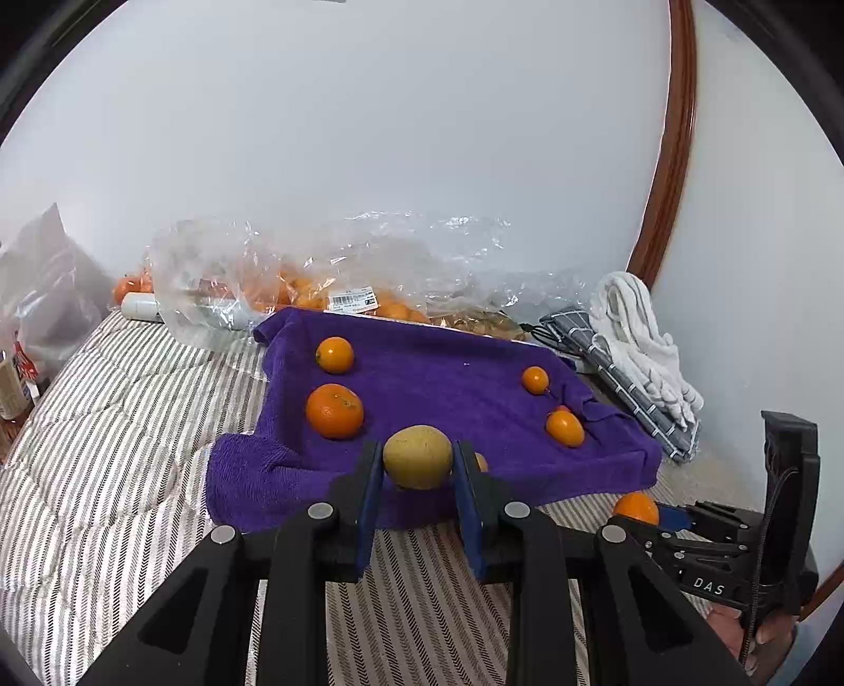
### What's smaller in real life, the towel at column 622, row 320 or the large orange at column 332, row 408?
The large orange

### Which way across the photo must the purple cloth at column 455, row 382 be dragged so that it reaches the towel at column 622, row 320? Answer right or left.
Right

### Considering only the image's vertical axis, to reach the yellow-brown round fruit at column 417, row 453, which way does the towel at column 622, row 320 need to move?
Down

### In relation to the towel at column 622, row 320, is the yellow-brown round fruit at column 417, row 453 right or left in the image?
Left

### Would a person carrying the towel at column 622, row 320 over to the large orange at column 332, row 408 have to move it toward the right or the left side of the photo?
Left

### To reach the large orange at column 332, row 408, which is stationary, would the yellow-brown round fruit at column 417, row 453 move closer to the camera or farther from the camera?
Farther

